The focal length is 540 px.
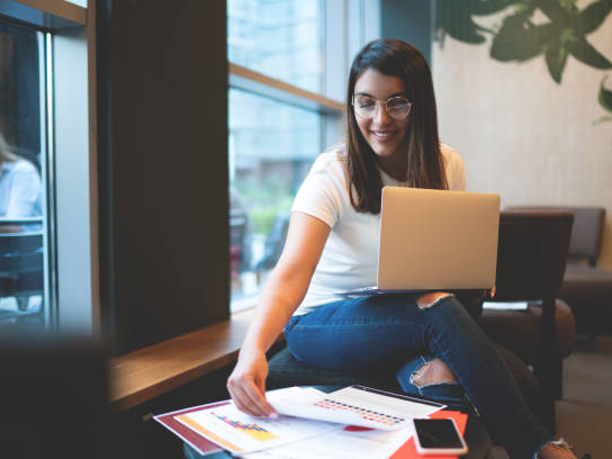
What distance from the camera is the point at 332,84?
385 centimetres

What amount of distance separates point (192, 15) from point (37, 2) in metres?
0.66

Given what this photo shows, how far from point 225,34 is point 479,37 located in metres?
2.55

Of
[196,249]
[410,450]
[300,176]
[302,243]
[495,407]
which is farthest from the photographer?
[300,176]

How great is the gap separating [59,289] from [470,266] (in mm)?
1260

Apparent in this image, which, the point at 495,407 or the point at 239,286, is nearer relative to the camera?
the point at 495,407

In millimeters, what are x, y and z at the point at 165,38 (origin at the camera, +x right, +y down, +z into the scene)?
(-489, -666, 1901)

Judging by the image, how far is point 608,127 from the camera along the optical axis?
12.3 ft

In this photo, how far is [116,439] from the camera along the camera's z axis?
0.51 metres

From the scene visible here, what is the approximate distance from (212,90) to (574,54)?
2.90 meters

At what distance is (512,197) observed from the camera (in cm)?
404

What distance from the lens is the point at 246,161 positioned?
2938 millimetres

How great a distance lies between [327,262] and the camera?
5.14 ft

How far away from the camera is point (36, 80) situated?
5.55 feet

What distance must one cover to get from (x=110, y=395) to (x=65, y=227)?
1389 millimetres

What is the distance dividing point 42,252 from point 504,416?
141 cm

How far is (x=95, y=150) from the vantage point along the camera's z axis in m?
1.66

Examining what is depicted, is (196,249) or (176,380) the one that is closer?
(176,380)

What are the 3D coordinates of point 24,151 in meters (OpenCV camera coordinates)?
(-0.86, -0.24, 1.67)

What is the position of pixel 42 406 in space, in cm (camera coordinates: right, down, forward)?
(-19, 13, 40)

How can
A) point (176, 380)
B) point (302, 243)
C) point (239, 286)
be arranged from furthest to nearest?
1. point (239, 286)
2. point (176, 380)
3. point (302, 243)

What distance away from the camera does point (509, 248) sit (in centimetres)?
206
